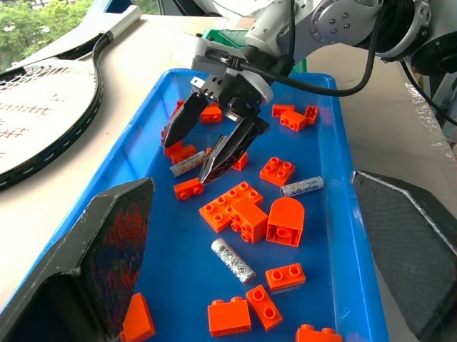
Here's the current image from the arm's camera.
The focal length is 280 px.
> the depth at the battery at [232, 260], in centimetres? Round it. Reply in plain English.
The battery at [232, 260] is at a depth of 24 cm.
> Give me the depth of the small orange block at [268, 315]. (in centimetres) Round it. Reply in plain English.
In this image, the depth of the small orange block at [268, 315] is roughly 21 cm.
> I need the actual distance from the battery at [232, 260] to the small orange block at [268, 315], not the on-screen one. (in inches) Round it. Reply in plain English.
Measured point to point, the battery at [232, 260] and the small orange block at [268, 315] are 2 in apart.
